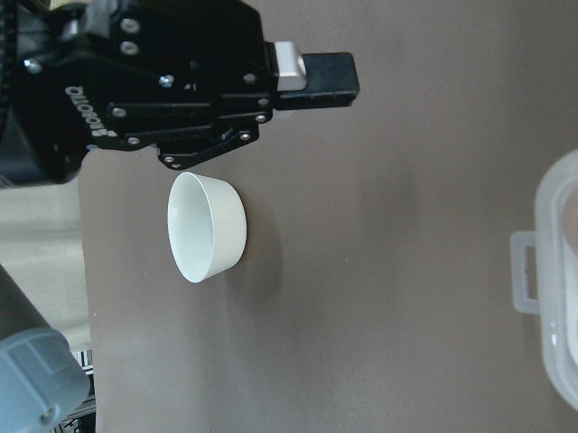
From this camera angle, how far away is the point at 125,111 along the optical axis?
0.165 m

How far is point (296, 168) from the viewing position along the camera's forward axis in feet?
1.195

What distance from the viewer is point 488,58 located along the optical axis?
224 millimetres

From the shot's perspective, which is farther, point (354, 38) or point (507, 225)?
point (354, 38)

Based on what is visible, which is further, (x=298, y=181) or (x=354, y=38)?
(x=298, y=181)

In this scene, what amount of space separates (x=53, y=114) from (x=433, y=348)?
0.798 feet

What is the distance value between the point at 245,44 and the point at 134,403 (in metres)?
0.888

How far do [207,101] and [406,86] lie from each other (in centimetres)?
15.0

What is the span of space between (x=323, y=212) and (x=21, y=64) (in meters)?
0.239

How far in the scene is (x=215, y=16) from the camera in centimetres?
14.1

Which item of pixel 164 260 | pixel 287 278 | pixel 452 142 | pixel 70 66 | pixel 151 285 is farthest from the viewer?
pixel 151 285

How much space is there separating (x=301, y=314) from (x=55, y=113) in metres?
0.270

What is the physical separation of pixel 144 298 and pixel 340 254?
522 millimetres

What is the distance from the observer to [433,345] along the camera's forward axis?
26.5 cm

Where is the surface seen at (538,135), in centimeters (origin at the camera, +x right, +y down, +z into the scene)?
(12.3, -4.0, 20.7)

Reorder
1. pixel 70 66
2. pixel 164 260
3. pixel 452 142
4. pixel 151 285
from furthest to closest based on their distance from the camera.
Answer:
pixel 151 285 → pixel 164 260 → pixel 452 142 → pixel 70 66

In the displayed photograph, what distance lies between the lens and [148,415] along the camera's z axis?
0.778m

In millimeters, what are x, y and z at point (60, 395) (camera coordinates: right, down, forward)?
(-121, 95, 219)

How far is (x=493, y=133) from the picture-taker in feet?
0.738

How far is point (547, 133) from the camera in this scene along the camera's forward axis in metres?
0.204

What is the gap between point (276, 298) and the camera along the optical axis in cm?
40.4

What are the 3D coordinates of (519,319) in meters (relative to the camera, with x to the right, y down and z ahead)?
(0.122, 0.056, 0.221)

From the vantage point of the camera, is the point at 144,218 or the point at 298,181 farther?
the point at 144,218
